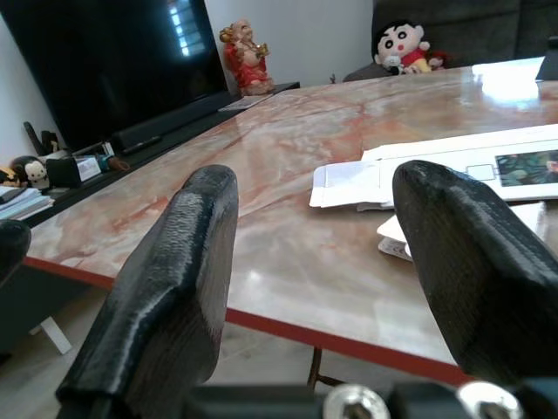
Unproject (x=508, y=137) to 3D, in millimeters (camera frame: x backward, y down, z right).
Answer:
(-322, -61, 212)

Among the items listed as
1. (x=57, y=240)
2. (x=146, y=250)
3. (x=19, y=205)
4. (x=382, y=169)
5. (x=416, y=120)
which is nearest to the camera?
(x=146, y=250)

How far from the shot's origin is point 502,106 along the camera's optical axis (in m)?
0.513

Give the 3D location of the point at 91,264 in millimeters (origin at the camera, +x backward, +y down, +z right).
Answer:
(-360, 62, -190)

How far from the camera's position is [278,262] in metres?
0.289

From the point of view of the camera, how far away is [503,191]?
0.281 m

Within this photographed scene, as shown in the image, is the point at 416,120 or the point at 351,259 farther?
the point at 416,120

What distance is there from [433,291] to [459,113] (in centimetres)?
52.9

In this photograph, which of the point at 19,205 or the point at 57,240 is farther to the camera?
the point at 19,205

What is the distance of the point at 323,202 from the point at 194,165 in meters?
0.309

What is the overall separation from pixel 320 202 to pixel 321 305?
0.122 meters

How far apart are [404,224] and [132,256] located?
0.069 m

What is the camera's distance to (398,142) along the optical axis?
468 mm

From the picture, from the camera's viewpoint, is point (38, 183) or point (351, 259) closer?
point (351, 259)

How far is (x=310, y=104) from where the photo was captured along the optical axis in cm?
78.4

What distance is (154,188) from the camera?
1.703 ft

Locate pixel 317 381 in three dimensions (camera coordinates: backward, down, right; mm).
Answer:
(-785, 398, 89)

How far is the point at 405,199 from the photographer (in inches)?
3.61

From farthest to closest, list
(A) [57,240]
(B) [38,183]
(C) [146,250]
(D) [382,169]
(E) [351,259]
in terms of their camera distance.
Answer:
(B) [38,183], (A) [57,240], (D) [382,169], (E) [351,259], (C) [146,250]

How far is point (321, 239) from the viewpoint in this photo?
12.00 inches

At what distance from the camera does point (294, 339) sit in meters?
0.231

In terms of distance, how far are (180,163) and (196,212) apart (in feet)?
1.873

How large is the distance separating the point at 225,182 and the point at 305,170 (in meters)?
0.371
